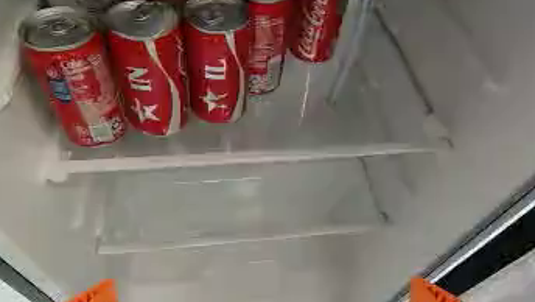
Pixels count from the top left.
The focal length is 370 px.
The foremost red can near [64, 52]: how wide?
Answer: 2.1 inches, roughly.
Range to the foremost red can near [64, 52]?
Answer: Looks like 10.3 inches.
